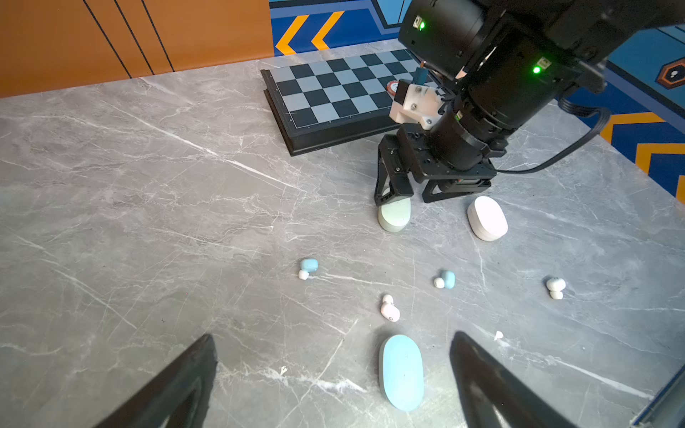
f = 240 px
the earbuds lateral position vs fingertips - right by 2.6 inches
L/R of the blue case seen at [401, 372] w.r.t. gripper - right
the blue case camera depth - 9.2 inches
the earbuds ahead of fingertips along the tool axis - 5.3 inches
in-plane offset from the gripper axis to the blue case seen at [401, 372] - right by 2.7 inches, then down by 5.9 inches
